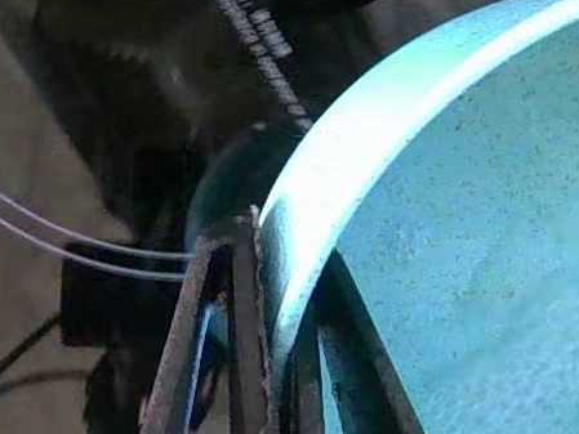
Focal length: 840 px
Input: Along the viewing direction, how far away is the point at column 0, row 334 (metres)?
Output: 0.231 metres
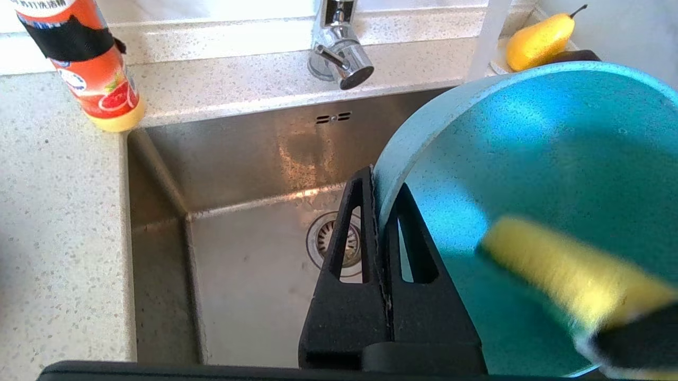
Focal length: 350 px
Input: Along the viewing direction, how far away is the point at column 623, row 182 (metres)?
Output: 0.147 metres
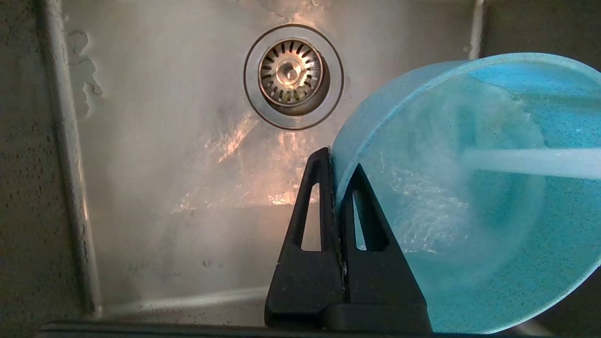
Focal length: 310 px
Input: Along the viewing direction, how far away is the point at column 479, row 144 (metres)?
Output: 0.160 metres
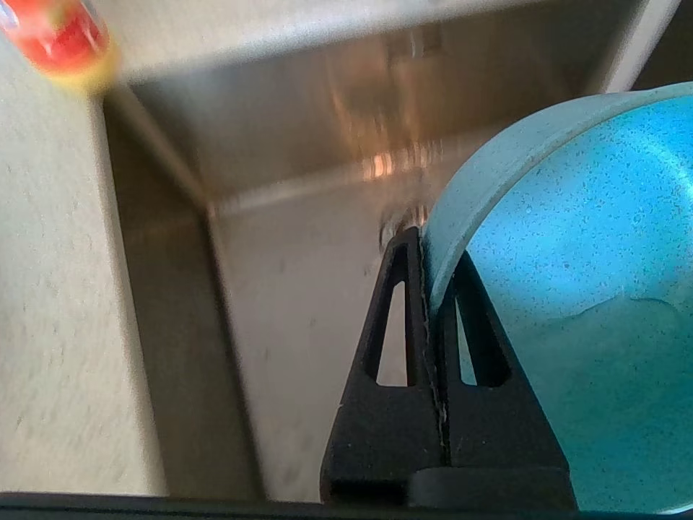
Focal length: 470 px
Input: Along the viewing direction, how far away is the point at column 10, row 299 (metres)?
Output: 0.281 metres
